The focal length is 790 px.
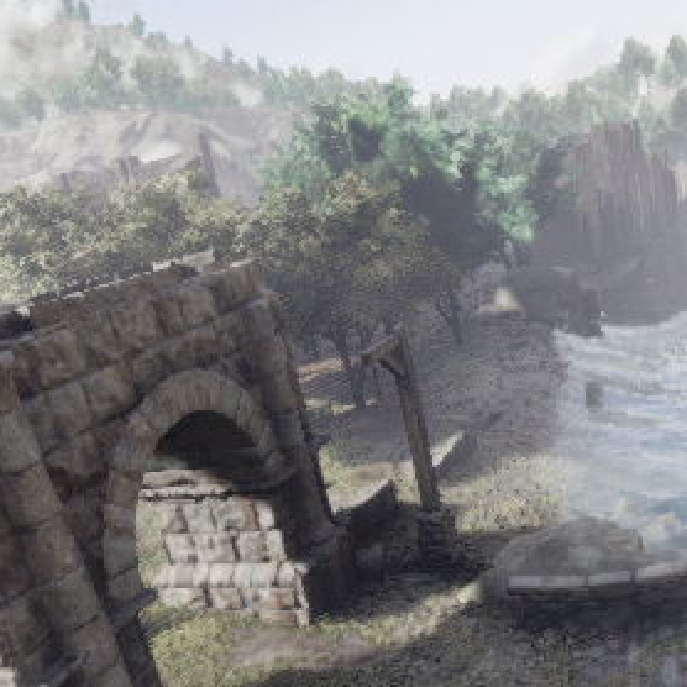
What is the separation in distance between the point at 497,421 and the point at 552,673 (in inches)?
629

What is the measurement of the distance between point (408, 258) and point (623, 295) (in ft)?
127

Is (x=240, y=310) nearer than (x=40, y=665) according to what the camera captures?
No

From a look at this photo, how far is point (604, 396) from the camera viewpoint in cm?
2880

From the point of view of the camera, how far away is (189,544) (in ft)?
46.2

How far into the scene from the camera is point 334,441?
923 inches

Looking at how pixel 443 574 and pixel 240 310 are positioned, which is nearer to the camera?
pixel 240 310

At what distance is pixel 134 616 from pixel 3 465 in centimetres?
256

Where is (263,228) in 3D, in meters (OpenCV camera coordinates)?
(-2.63, -3.62, 27.12)

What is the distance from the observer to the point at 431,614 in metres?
13.3

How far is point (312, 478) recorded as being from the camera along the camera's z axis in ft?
45.5

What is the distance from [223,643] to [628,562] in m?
7.14

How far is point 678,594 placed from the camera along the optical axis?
1117cm

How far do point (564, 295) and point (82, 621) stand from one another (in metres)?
42.1

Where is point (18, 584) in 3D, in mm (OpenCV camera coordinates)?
(-3464, 2602, 8283)

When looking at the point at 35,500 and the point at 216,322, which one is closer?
the point at 35,500

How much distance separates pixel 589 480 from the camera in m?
21.0

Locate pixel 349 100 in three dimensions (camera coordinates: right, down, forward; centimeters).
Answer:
(34, -1086, 3817)

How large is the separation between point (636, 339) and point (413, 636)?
1282 inches

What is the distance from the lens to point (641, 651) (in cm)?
1038

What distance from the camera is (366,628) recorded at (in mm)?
13142

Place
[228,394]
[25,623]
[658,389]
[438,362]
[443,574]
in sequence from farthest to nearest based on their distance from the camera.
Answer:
[438,362], [658,389], [443,574], [228,394], [25,623]

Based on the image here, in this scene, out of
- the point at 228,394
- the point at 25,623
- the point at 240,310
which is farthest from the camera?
the point at 240,310
